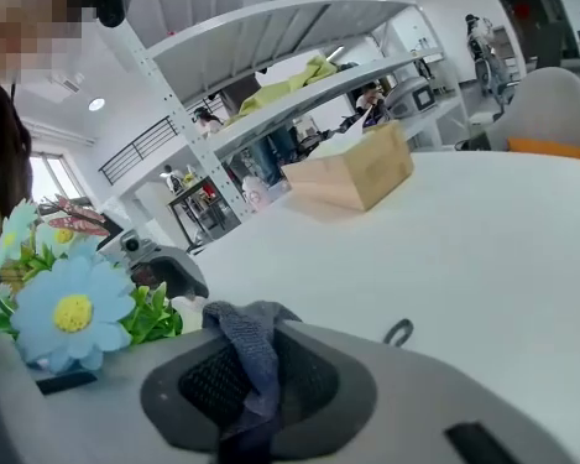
Quick one: depth of point (183, 291)?
About 24.1cm.
Quick one: depth of the box at (350, 172)?
About 21.5cm.
Quick one: depth of point (349, 140)?
About 26.5cm.
Quick one: depth of point (360, 137)?
About 24.8cm.
Quick one: depth of point (98, 170)?
About 469.2cm.
